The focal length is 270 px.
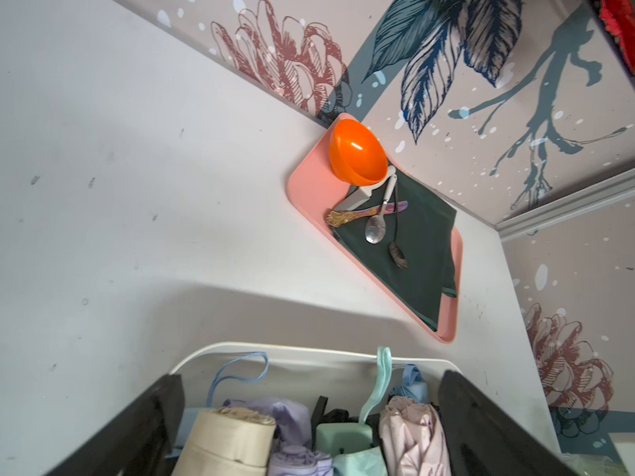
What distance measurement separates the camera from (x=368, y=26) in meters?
0.420

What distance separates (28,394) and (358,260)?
14.01 inches

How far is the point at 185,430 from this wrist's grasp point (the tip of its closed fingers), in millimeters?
165

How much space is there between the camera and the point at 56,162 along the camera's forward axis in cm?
24.9

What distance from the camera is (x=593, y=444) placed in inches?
22.44

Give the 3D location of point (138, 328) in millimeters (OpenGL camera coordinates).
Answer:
(-163, -77, -241)

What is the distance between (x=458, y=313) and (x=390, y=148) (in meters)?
0.356

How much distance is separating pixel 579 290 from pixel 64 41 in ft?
3.386

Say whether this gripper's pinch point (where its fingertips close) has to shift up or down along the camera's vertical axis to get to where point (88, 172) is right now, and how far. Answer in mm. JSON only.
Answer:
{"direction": "up", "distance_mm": 110}

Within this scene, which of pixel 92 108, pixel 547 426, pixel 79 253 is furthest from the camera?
pixel 547 426

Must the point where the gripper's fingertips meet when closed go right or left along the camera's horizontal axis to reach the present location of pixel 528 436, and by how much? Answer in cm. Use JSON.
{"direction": "right", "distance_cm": 5.4}

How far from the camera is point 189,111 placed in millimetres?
350

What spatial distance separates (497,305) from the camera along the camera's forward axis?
624mm

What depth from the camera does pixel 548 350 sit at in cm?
67.0

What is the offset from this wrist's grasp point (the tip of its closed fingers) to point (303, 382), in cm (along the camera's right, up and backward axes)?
(-1.4, -10.5, -21.0)

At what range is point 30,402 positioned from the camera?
19.1 cm

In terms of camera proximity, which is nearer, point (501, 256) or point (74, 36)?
point (74, 36)

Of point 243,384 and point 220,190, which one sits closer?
point 243,384

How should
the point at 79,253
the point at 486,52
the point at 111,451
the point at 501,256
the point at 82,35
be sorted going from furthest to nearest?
the point at 501,256, the point at 486,52, the point at 82,35, the point at 79,253, the point at 111,451

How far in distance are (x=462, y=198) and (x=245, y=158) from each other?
2.058ft

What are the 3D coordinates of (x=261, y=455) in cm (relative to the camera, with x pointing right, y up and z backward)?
(-3.7, -13.5, -17.9)

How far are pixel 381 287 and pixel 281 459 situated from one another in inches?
10.95

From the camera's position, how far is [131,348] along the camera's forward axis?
233 millimetres

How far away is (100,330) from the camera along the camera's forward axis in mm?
226

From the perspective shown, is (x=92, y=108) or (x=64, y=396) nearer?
(x=64, y=396)

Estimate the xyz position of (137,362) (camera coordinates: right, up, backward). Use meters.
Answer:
(-0.157, -0.101, -0.232)

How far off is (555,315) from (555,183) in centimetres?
31.4
